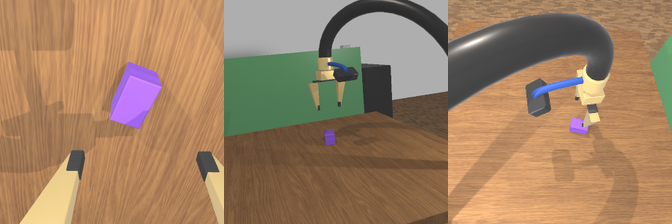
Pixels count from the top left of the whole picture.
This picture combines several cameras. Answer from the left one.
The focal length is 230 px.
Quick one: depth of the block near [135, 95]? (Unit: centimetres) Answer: It's about 22.7 centimetres away.
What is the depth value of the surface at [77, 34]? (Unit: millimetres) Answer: Roughly 236 millimetres.
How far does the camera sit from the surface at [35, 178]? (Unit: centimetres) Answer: That's 35.9 centimetres.
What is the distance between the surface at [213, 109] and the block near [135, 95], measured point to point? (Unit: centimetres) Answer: 11.8 centimetres
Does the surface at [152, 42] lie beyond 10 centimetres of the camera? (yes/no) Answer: yes
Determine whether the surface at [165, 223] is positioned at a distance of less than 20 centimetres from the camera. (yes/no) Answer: no
